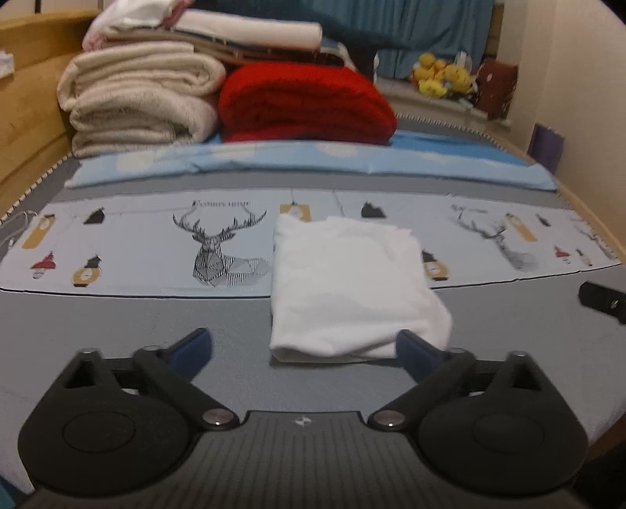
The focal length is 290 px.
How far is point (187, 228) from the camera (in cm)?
51.7
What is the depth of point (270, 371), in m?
0.327
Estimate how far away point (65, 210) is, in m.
0.541
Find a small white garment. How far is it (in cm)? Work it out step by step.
Location: (348, 285)
Edge pixels: (272, 287), (433, 291)
Size in the image = √((433 - 272)² + (291 - 287)²) = 161 px
Actual size ≈ 21.2 cm
Depth = focal length × actual size / size in the image = 290 × 21.2 / 161 = 38.2 cm
